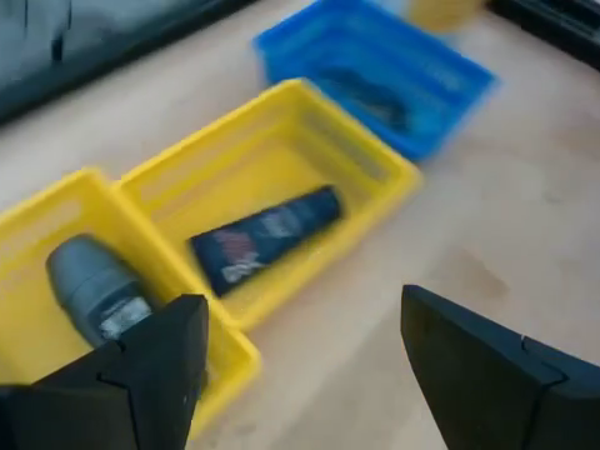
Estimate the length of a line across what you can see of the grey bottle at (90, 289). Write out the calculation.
Physical size ≈ 3.8 cm
Edges: (64, 308), (127, 265)
Apparent size = sqrt((127 - 64)^2 + (308 - 265)^2) = 76 px
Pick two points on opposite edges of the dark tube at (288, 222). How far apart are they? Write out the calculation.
Physical size ≈ 10.0 cm
Edges: (203, 269), (337, 196)
Apparent size = sqrt((337 - 203)^2 + (269 - 196)^2) = 153 px
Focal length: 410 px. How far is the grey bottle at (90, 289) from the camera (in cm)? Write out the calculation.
Distance from the camera = focal length * physical size / apparent size = 410 * 3.8 / 76 = 20.5 cm
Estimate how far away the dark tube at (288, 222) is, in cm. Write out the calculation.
Distance from the camera = focal length * physical size / apparent size = 410 * 10.0 / 153 = 26.8 cm
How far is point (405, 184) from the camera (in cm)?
23.8
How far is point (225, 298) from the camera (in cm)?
24.9
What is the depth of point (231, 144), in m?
0.267
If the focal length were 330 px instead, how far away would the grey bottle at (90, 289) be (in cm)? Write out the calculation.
Distance from the camera = focal length * physical size / apparent size = 330 * 3.8 / 76 = 16.5 cm
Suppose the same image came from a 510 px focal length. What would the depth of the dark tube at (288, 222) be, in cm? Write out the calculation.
Distance from the camera = focal length * physical size / apparent size = 510 * 10.0 / 153 = 33.3 cm
